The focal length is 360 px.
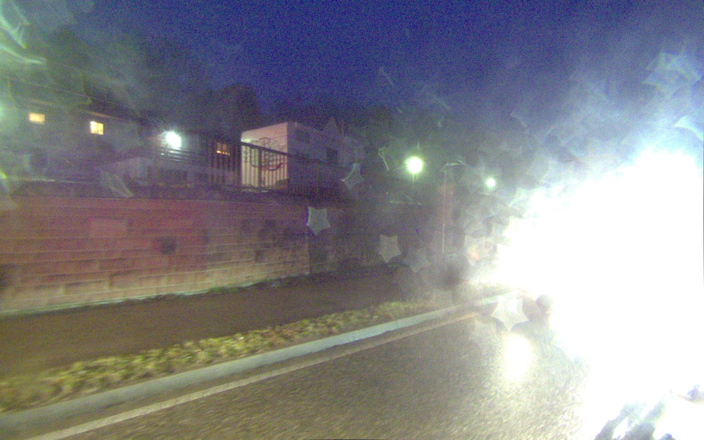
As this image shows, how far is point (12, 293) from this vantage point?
484 centimetres

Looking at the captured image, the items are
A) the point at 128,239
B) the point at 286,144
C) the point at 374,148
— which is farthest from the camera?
the point at 374,148

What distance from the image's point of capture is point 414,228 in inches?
603

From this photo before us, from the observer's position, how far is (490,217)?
29239 mm

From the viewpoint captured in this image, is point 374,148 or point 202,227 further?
point 374,148

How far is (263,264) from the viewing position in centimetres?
764

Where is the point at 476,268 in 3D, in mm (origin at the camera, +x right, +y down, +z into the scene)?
(3527, 1398, 9927)

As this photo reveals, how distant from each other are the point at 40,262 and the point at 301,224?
16.3 ft

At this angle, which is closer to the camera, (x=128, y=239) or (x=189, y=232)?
(x=128, y=239)

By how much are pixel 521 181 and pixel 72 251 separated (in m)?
58.9

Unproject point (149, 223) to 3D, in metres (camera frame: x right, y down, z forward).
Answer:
(-3.22, 0.12, 5.91)

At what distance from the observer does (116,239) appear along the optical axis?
5.60 meters

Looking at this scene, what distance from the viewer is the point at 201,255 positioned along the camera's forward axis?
252 inches

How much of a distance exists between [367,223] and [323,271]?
2877 millimetres

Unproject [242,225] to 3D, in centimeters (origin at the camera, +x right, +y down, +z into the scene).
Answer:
(-208, 19, 722)

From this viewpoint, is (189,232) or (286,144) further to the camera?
(286,144)

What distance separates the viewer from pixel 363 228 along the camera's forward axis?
1154 centimetres

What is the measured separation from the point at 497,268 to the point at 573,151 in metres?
21.6

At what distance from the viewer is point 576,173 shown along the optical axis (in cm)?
2301

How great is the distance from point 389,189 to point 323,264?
5.57 m

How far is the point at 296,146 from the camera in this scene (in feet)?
40.7

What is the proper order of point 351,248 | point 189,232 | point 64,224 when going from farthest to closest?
point 351,248, point 189,232, point 64,224

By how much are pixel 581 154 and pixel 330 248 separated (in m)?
20.3
